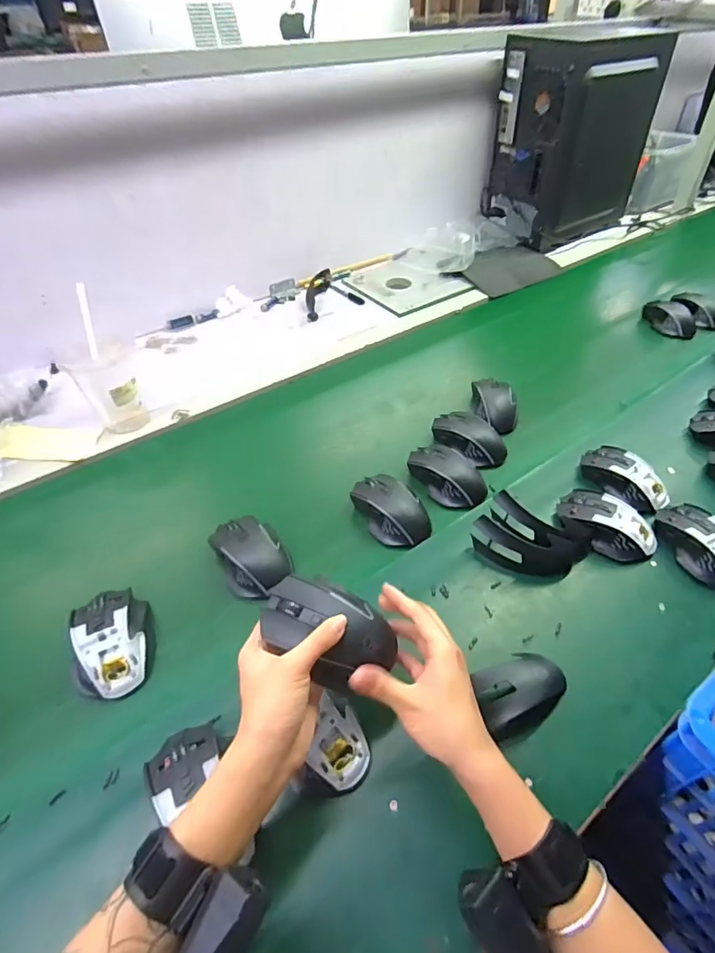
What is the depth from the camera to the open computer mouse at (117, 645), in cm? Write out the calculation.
Edge pixels: (111, 591), (111, 701)
Real size across the view ≈ 11.2 cm
Size in the image = 701 - 591 = 110 px
Focal length ≈ 500 px
Depth = focal length * real size / size in the image = 500 * 11.2 / 110 = 50.9 cm
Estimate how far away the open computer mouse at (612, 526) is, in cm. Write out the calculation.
Edge pixels: (569, 492), (651, 558)
Real size across the view ≈ 12.7 cm
Size in the image = sqrt((651 - 569)^2 + (558 - 492)^2) = 105 px
Depth = focal length * real size / size in the image = 500 * 12.7 / 105 = 60.5 cm
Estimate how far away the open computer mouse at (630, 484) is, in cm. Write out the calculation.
Edge pixels: (583, 454), (668, 504)
Real size across the view ≈ 13.0 cm
Size in the image = sqrt((668 - 583)^2 + (504 - 454)^2) = 99 px
Depth = focal length * real size / size in the image = 500 * 13.0 / 99 = 65.7 cm
